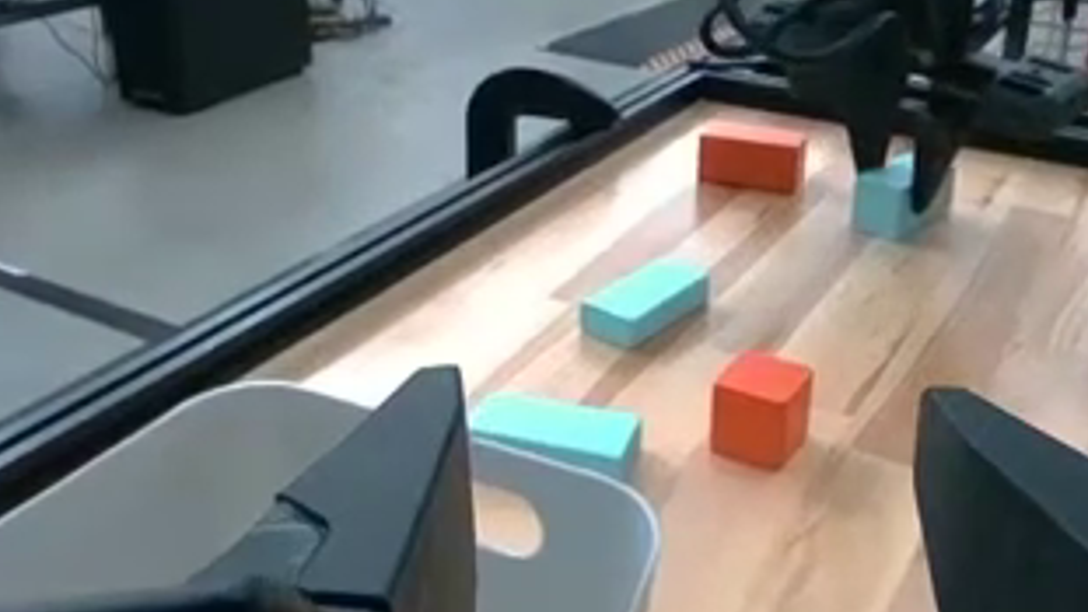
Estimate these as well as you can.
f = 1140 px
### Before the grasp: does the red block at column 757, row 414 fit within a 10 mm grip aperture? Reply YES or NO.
NO

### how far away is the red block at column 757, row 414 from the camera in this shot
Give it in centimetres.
41.5

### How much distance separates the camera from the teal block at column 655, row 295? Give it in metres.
0.512

